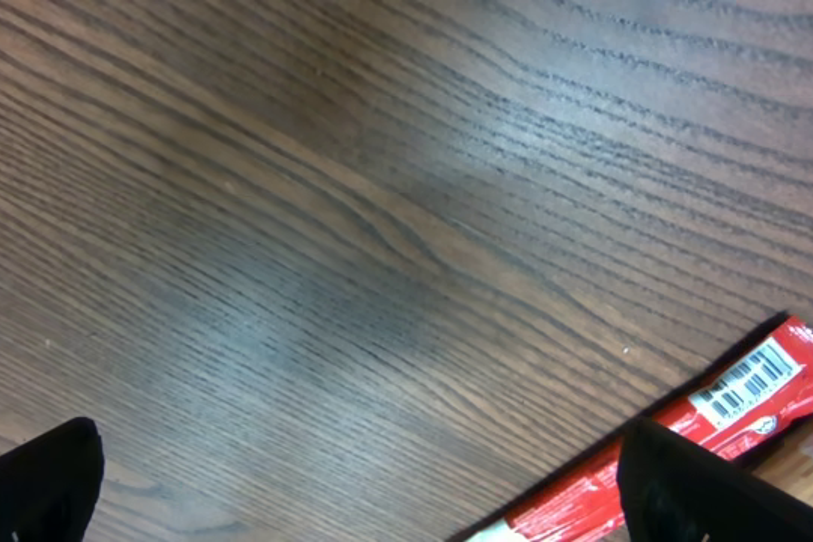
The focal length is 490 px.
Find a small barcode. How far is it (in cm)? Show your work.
Pixel: (764, 371)
Edges: (705, 415), (787, 354)
Size in pixels = sqrt((787 - 705)**2 + (415 - 354)**2) = 102 px
True size ~ 3.3 cm
Depth = focal length * true size / size in pixels = 490 * 3.3 / 102 = 15.9 cm
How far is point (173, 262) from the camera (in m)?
0.175
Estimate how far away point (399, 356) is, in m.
0.181
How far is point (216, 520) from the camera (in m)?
0.218
